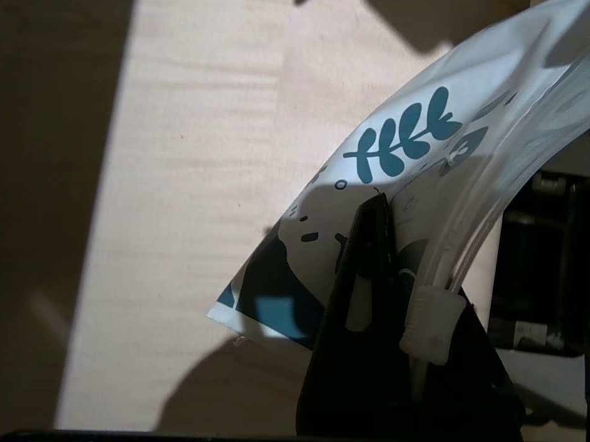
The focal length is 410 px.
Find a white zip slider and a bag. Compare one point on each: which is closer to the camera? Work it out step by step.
White zip slider: pixel (429, 326), depth: about 7.4 cm
Bag: pixel (415, 130), depth: about 13.8 cm
Comparison: 7.4 < 13.8
Closer to the camera: white zip slider
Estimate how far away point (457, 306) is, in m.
0.076
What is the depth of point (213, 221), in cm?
19.7
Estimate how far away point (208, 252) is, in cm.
19.6
